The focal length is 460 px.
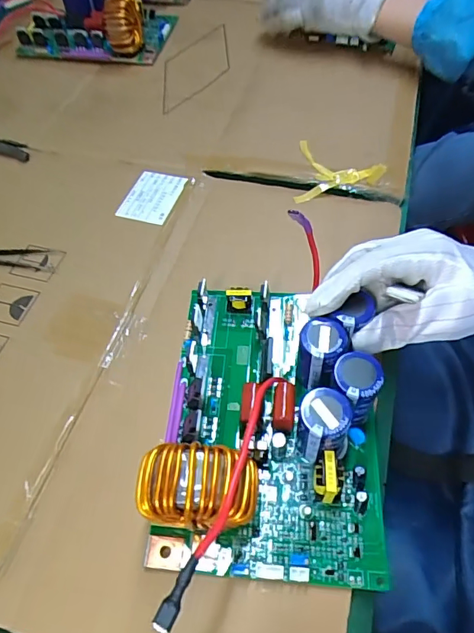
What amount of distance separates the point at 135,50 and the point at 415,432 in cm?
55.8

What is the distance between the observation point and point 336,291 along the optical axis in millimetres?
287

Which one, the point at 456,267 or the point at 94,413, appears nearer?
the point at 456,267

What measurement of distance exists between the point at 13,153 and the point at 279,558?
46.5 cm

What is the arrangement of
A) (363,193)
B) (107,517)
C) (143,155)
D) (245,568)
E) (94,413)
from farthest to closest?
(143,155) → (363,193) → (94,413) → (107,517) → (245,568)

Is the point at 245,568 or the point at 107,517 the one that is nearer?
the point at 245,568

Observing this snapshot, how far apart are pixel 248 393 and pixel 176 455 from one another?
7.4 cm

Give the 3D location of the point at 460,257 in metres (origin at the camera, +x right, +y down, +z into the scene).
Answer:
(0.140, -0.037, 0.285)

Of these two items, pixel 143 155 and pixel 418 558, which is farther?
pixel 143 155

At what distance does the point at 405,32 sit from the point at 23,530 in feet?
2.078

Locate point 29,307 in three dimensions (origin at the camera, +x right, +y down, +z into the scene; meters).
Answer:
(-0.172, -0.007, 0.381)

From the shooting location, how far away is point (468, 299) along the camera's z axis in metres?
0.284

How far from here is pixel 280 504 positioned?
28.0 centimetres

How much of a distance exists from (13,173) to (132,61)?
22.9cm

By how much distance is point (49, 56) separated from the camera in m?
0.600

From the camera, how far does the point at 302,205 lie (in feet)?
1.429

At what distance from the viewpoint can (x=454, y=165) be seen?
67.4 centimetres

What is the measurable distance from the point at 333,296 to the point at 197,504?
0.471 feet

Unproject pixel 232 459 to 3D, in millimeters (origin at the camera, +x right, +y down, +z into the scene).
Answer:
(-2, 75, 242)

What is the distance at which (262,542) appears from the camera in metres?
0.271

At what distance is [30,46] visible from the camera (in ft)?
1.963

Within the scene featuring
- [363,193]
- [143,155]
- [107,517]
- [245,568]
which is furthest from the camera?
[143,155]

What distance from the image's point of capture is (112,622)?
0.857ft
